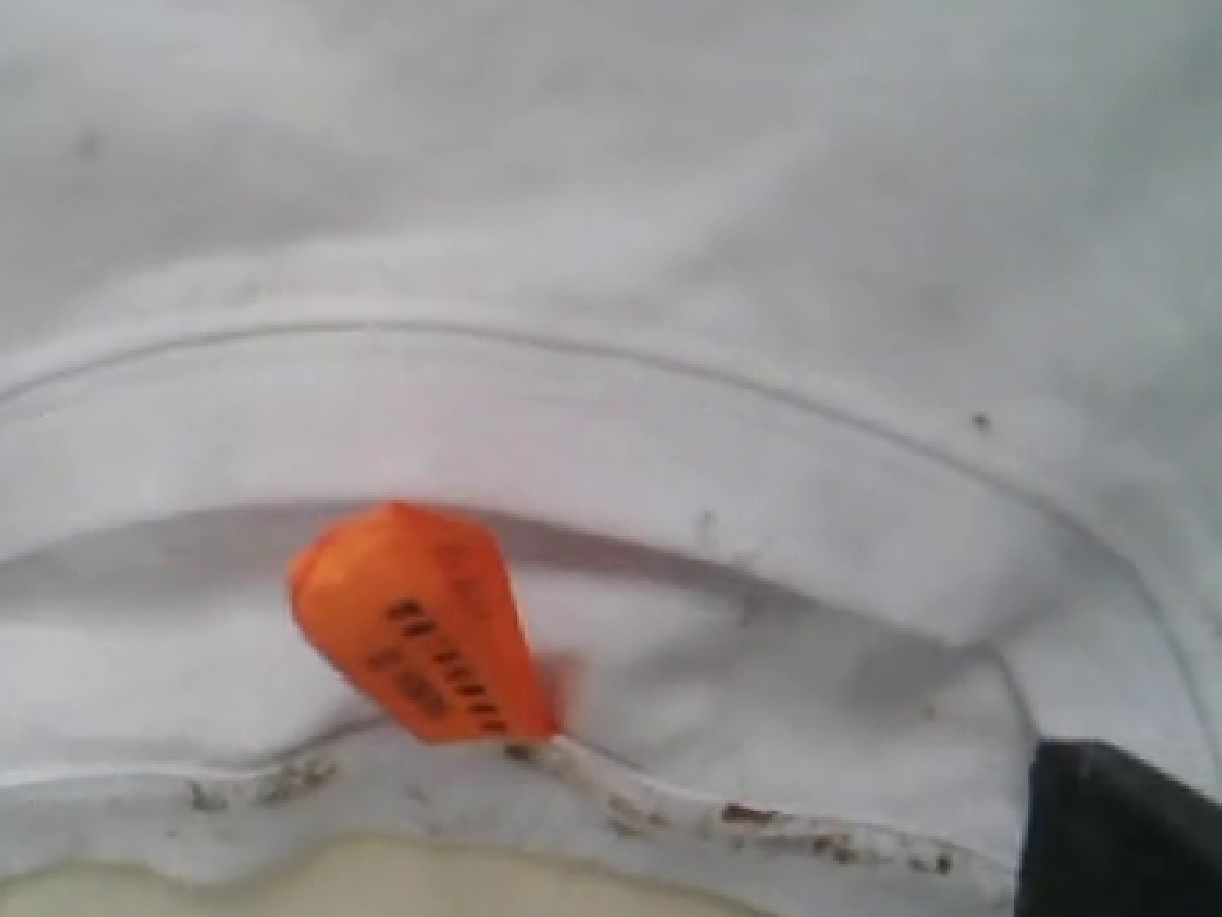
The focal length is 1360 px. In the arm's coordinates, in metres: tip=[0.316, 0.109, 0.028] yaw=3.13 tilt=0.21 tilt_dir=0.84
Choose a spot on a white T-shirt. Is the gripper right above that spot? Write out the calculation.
White T-shirt: pixel (473, 154)
Spot straight below the gripper: (521, 646)
Offset right in the image ≈ -0.009 m
Offset up in the image ≈ 0.046 m
Image right, in the arm's axes = (cos(yaw), sin(yaw)) = (cos(3.13), sin(3.13)) = (-1.000, 0.012)
Image up, in the arm's axes = (-sin(yaw), cos(yaw)) = (-0.012, -1.000)
Move = offset right × image right + offset up × image up = -0.009 × (-1.000, 0.012) + 0.046 × (-0.012, -1.000) = (0.008, -0.046) m
Target = tip + move = (0.316, 0.109) + (0.008, -0.046) = (0.324, 0.063) m
Length of the move = √(0.008² + (-0.046)²) = 0.047 m
Lined up (within 0.02 m)? 0.047 ≥ 0.02, so no
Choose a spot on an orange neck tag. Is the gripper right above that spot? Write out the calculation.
Orange neck tag: pixel (420, 623)
Spot straight below the gripper: (521, 646)
Offset right in the image ≈ -0.009 m
Offset up in the image ≈ 0.010 m
Image right, in the arm's axes = (cos(yaw), sin(yaw)) = (cos(3.13), sin(3.13)) = (-1.000, 0.012)
Image up, in the arm's axes = (-sin(yaw), cos(yaw)) = (-0.012, -1.000)
Move = offset right × image right + offset up × image up = -0.009 × (-1.000, 0.012) + 0.010 × (-0.012, -1.000) = (0.009, -0.010) m
Target = tip + move = (0.316, 0.109) + (0.009, -0.010) = (0.325, 0.099) m
Length of the move = √(0.009² + (-0.010)²) = 0.013 m
Lined up (within 0.02 m)? 0.013 < 0.02, so yes
